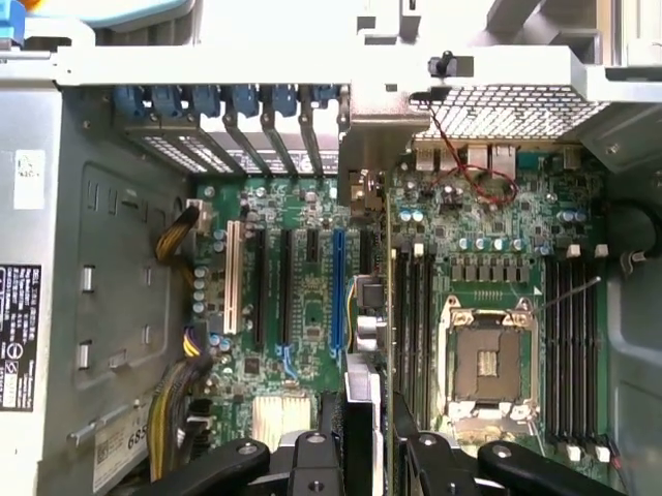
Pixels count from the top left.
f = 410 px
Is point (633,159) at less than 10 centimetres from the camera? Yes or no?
no
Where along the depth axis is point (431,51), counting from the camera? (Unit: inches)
Somewhere near 6.9 inches.
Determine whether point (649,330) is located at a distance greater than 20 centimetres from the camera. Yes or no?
yes
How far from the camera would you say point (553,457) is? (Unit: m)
0.306 metres or so.
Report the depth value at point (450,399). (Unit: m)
It's 0.310 metres away.
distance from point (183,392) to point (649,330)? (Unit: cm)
Straight line: 30.5 centimetres.
